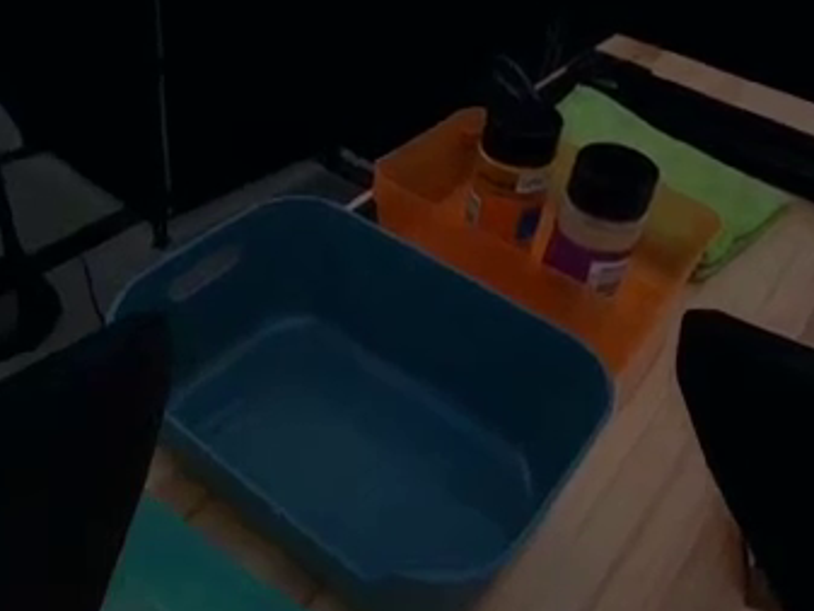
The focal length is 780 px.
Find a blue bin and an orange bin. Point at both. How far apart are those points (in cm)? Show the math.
Blue bin: pixel (387, 414), depth ≈ 41.7 cm
Orange bin: pixel (423, 172), depth ≈ 52.2 cm
Difference in the image plane ≈ 13.7 cm
Depth difference = 52.2 - 41.7 = 10.5 cm
Distance = sqrt(difference in the image plane^2 + depth difference^2) = sqrt(13.7^2 + 10.5^2) = 17.3 cm
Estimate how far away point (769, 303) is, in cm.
51.9
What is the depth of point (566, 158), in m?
0.497
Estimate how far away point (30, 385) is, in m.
0.079
